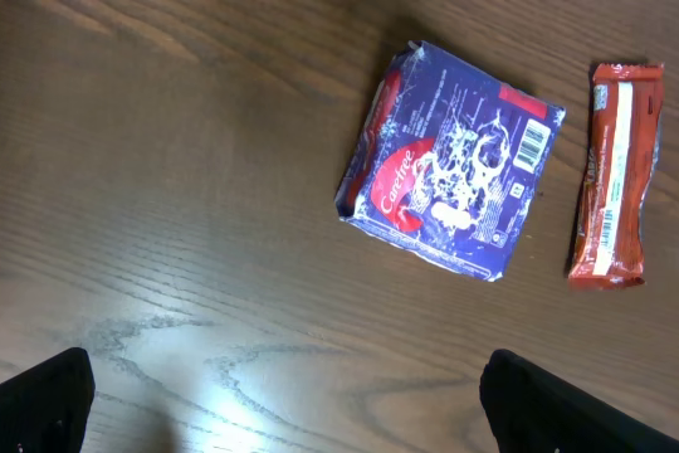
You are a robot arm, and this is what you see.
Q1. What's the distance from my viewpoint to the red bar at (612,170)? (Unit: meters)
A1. 0.320 meters.

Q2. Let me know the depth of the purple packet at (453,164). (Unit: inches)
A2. 10.2 inches.

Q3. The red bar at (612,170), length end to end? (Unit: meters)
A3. 0.180 meters.

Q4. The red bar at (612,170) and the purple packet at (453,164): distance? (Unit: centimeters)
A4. 16.4 centimeters.

